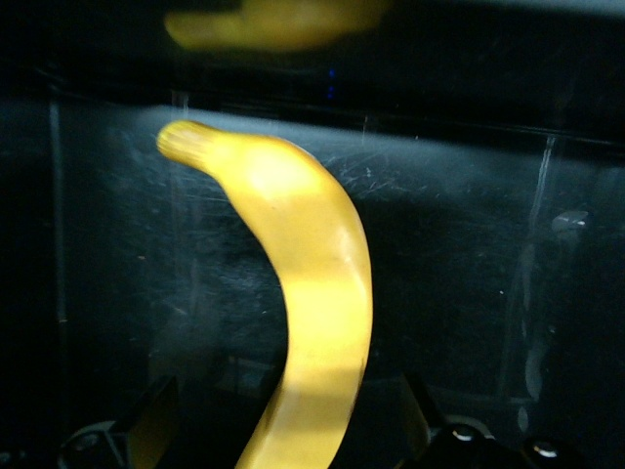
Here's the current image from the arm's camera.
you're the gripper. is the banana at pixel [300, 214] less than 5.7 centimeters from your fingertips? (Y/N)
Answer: N.
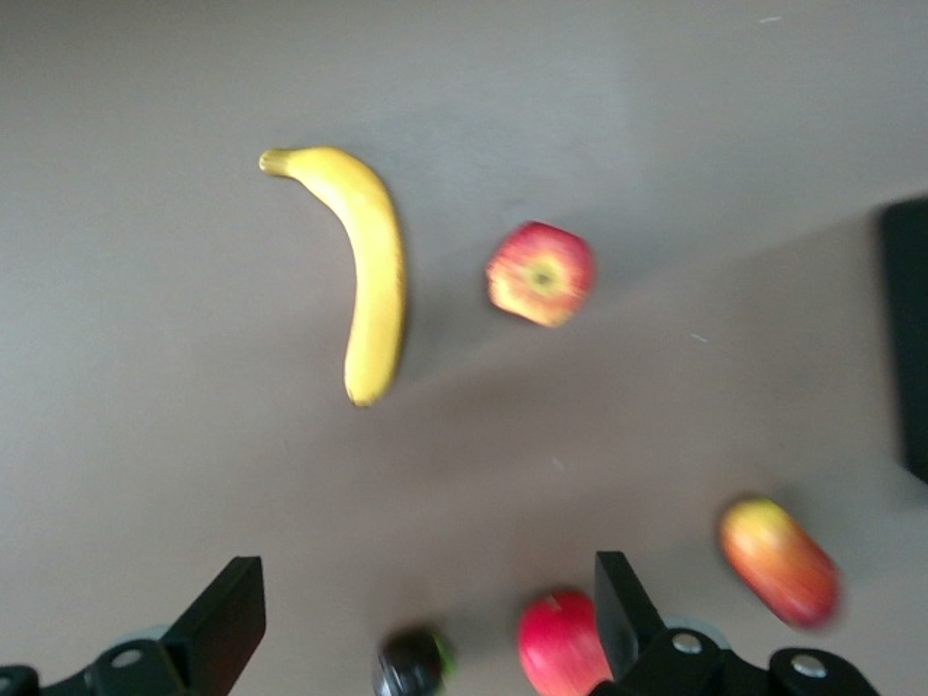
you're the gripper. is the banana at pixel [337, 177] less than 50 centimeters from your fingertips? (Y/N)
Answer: Y.
